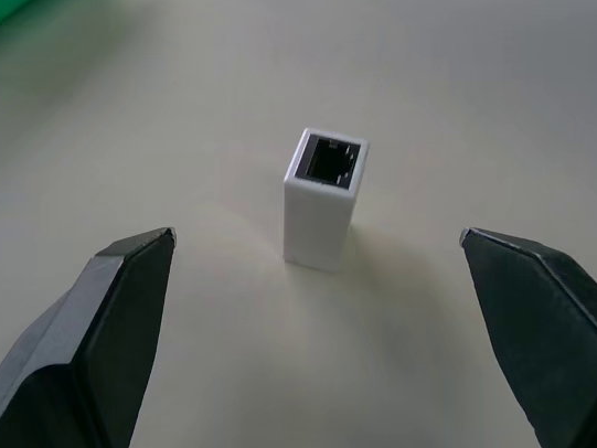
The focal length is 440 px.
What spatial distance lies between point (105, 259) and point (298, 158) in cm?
5.0

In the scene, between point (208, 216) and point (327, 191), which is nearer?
point (327, 191)

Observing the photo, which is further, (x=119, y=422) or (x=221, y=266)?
(x=221, y=266)

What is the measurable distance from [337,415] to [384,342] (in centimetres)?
2.3

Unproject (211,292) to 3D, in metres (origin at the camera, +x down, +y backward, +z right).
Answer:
(0.019, -0.119, -0.024)

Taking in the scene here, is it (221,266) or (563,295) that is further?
(221,266)

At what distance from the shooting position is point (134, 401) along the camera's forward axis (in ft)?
0.242

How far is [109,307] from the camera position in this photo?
0.066 m

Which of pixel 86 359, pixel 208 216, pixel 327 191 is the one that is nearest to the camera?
pixel 86 359

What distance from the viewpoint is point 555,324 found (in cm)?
7.2

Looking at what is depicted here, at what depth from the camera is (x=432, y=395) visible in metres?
0.102

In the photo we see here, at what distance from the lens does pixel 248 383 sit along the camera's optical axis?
0.337ft

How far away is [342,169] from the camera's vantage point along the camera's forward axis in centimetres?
10.7

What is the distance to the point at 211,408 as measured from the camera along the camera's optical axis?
0.093m

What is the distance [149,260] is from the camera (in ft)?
0.277

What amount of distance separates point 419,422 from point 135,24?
193 millimetres

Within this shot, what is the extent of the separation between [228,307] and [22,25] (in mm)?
169

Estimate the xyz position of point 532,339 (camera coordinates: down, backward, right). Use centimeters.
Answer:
(2.0, -7.8, 4.1)

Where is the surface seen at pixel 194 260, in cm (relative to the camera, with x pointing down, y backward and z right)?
(1.1, -12.5, -3.0)

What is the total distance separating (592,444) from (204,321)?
83mm

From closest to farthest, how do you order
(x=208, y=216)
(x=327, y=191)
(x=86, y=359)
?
(x=86, y=359) < (x=327, y=191) < (x=208, y=216)

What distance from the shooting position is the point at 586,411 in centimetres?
6.5

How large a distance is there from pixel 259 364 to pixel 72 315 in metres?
0.054
